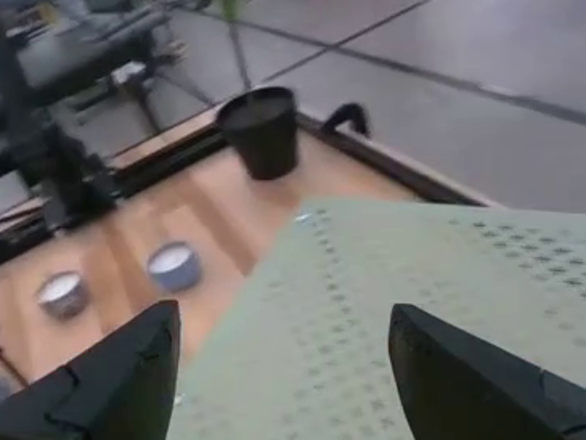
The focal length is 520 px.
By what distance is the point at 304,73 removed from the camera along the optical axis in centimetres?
339.7

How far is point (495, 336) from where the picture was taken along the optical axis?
0.923ft

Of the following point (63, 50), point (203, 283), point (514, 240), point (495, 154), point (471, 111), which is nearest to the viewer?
point (514, 240)

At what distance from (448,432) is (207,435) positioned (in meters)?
0.214

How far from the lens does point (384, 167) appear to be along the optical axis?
2.282 ft

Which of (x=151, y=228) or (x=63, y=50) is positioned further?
(x=63, y=50)

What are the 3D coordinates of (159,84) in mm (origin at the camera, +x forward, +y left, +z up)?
(4010, 1044, 1059)

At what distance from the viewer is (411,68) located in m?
3.027

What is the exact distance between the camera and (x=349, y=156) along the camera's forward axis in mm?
761

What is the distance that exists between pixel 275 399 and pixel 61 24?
134.0 cm

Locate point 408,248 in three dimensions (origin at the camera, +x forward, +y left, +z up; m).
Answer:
(0.350, -0.074, -0.018)

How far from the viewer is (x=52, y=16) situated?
130.3 centimetres

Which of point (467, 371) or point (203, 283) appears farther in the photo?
point (203, 283)

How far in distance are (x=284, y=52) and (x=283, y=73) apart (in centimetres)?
34.3

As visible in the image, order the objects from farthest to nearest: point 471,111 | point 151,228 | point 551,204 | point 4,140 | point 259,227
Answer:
point 471,111 → point 551,204 → point 4,140 → point 151,228 → point 259,227

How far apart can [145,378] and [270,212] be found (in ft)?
2.061

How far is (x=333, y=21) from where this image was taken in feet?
12.963

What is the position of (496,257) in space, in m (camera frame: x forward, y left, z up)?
(0.324, -0.120, -0.023)

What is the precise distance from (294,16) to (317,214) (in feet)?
14.083

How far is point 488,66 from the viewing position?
2.793m

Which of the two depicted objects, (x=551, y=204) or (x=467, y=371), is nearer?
(x=467, y=371)

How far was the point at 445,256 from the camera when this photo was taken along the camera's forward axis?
335 mm

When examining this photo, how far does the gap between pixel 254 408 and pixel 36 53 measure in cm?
126.9
